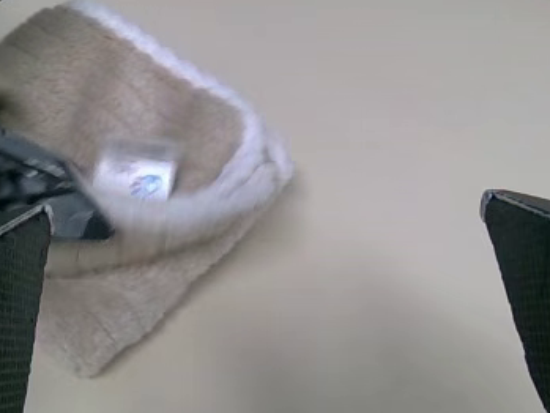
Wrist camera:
Checking point (536,309) against point (263,199), the farther from the camera turns out to be point (263,199).
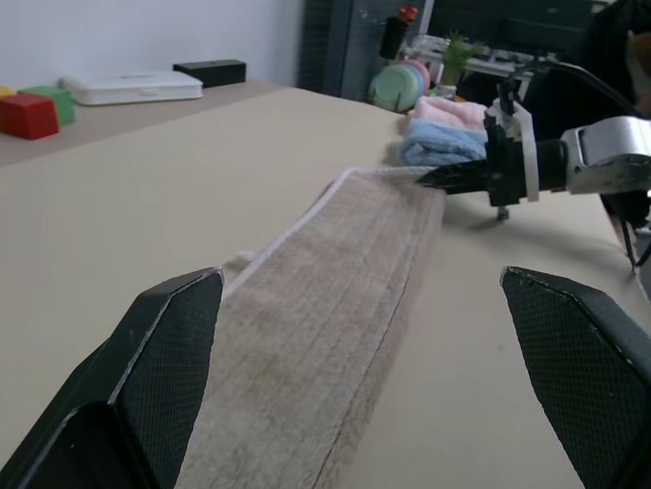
Checking point (303,235) against point (535,275), the farther from the camera turns out to be point (303,235).
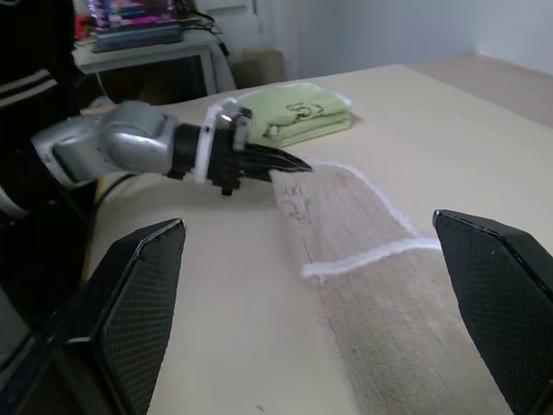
Checking point (393,242) against point (506,332), the farther from the camera turns out to be point (393,242).
